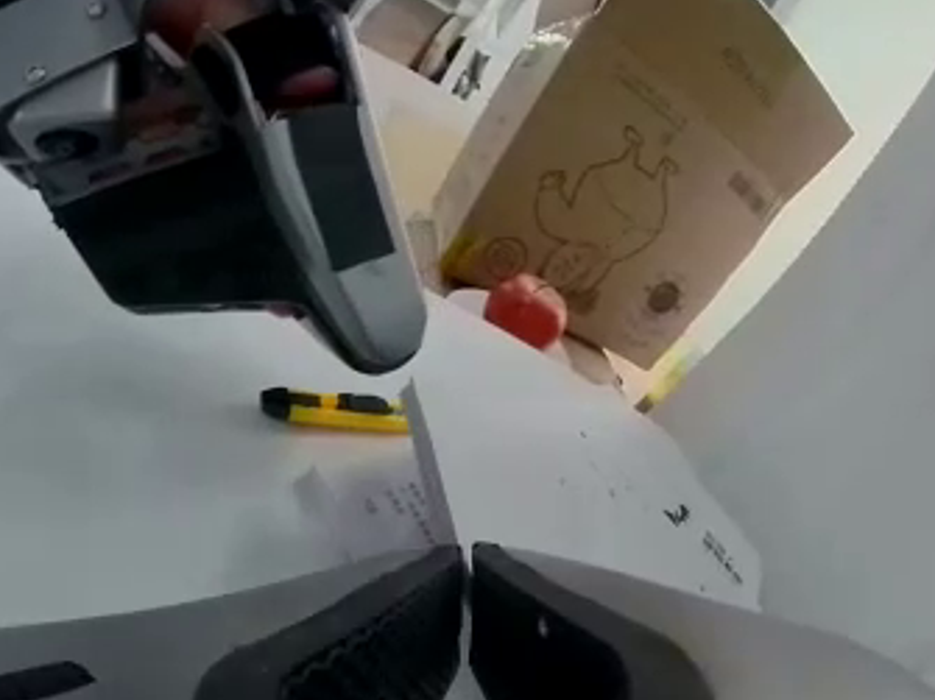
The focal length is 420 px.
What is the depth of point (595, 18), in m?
0.318
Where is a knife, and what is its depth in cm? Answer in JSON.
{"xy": [336, 411], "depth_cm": 16.1}
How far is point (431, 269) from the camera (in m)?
0.468
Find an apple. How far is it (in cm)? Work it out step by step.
Location: (520, 310)
Edge pixels: (493, 291), (565, 327)
Span in the image = sqrt((565 - 493)^2 + (327 - 291)^2) = 80 px
Real span: about 7.4 cm
Depth = focal length * real span / span in the image = 420 * 7.4 / 80 = 38.9 cm
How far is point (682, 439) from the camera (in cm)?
41.1
